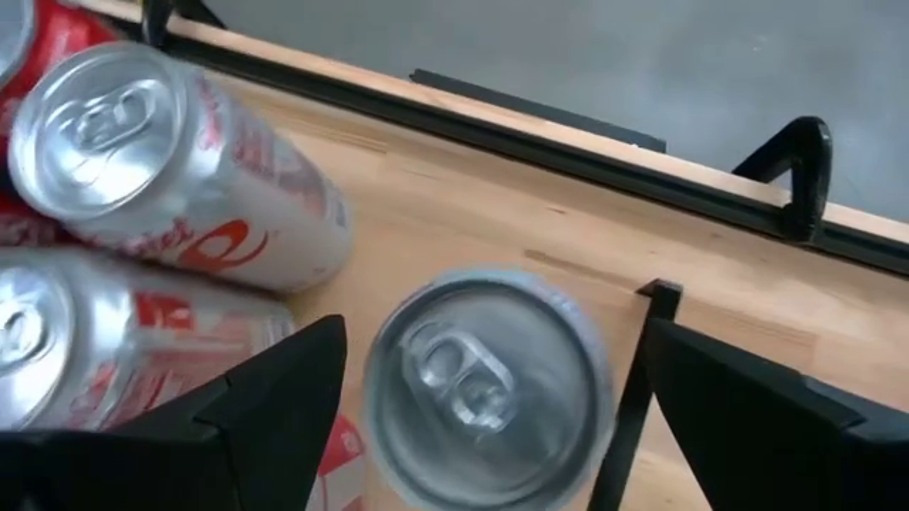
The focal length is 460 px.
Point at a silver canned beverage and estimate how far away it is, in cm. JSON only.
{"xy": [149, 162], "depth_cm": 12.6}
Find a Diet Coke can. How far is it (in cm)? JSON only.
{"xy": [121, 331], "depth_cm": 12.8}
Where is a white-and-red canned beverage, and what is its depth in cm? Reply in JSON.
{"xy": [49, 29], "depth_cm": 14.4}
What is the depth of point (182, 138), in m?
0.128
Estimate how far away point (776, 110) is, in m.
1.229
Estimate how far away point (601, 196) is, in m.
0.379
